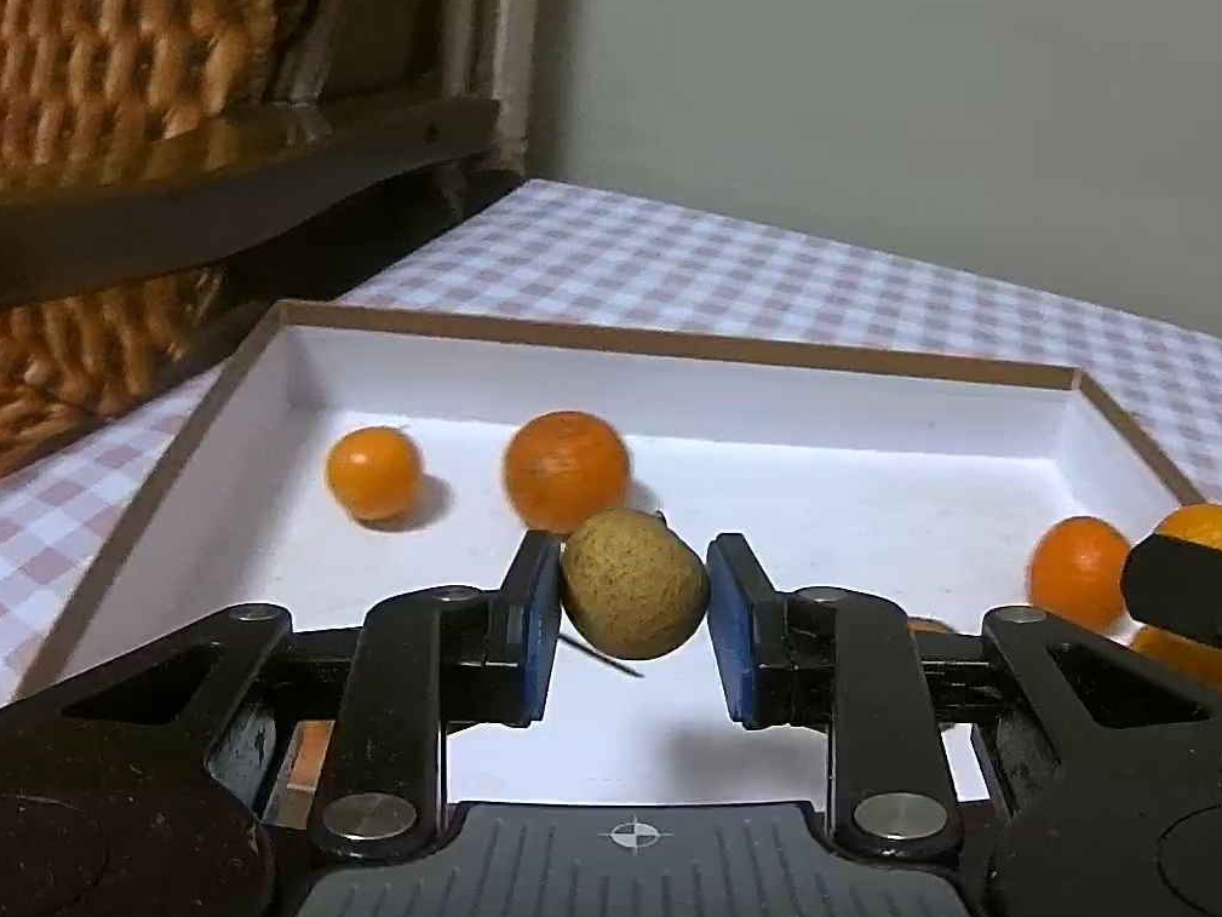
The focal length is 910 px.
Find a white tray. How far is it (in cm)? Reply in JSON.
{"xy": [901, 475], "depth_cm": 34.4}
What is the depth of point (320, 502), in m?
0.29
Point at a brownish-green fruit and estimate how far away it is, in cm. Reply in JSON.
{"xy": [632, 579], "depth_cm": 13.4}
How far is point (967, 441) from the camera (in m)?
0.36
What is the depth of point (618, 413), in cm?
34.7
